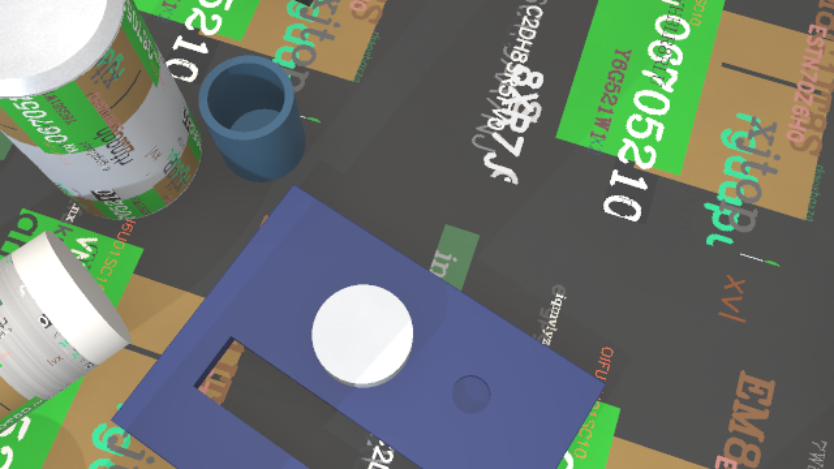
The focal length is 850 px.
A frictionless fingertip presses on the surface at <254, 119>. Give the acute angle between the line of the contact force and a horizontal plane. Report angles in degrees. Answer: 89 degrees
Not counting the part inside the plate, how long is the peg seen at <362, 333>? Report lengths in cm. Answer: 1cm
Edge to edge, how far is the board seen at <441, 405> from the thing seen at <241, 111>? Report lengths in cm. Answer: 1cm
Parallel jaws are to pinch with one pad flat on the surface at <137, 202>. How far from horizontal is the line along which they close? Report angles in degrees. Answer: 0 degrees
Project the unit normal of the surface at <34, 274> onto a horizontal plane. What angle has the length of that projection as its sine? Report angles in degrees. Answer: 9 degrees
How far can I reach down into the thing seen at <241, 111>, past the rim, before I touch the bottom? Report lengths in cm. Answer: 4cm
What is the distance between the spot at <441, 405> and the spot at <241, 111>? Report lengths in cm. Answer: 16cm
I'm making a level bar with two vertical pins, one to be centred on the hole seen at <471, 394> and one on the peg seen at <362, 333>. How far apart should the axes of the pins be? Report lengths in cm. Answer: 5cm
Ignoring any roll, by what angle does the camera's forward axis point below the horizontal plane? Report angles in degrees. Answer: 71 degrees
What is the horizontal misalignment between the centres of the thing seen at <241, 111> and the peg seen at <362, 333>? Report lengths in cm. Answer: 11cm
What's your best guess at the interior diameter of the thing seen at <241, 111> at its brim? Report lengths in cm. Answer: 3cm
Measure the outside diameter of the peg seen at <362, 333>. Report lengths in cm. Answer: 4cm
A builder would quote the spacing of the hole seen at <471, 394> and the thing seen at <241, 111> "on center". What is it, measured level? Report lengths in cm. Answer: 15cm
